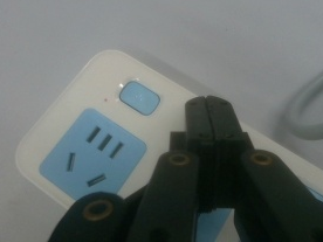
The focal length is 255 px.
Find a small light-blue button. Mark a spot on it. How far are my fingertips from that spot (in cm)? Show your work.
Where the fingertips would meet: pixel (203, 116), depth ≈ 11.2 cm
Small light-blue button: pixel (139, 97), depth ≈ 11.8 cm
Forward = object depth − fingertip depth = 11.8 − 11.2 = 0.6 cm
Right of the fingertips ≈ -2.9 cm
Down from the fingertips ≈ -0.8 cm
Total distance = √(forward² + right² + down²) = √(0.6² + (-2.9)² + (-0.8)²) = 3.1 cm
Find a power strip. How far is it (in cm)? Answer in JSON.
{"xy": [53, 130], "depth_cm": 11.2}
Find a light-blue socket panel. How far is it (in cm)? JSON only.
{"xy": [93, 154], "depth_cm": 10.8}
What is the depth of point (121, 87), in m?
0.119
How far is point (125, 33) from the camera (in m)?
0.164
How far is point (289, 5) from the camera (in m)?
0.173
